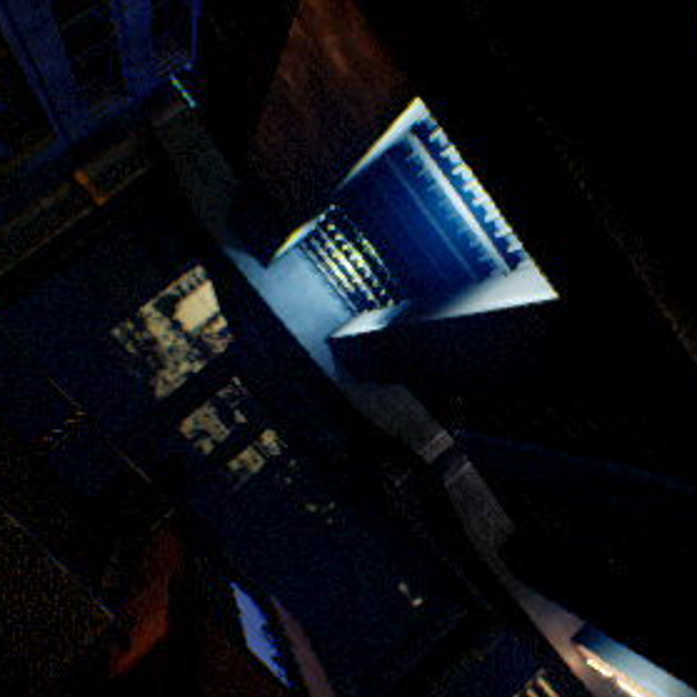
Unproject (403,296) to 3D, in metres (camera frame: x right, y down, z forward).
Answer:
(1.85, -1.47, 24.40)

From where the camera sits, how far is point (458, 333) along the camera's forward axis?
16.7 m

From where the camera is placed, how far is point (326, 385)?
106ft

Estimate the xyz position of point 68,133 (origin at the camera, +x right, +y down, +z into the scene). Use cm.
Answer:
(-979, -760, 3273)

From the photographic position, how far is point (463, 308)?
16.1 metres

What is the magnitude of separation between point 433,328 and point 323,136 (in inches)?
190

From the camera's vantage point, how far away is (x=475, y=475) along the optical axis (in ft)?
105

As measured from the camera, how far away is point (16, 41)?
23.5 m

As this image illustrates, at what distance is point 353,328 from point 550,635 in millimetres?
16307

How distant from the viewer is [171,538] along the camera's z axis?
14.4 meters

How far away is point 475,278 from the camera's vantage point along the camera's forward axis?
1740 cm

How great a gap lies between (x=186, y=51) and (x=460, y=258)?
2113 cm

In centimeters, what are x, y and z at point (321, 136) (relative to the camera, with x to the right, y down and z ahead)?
(-33, -383, 1565)

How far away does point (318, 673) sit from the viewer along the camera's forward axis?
23559 mm

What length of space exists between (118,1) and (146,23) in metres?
2.87

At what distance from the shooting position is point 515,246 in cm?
1543
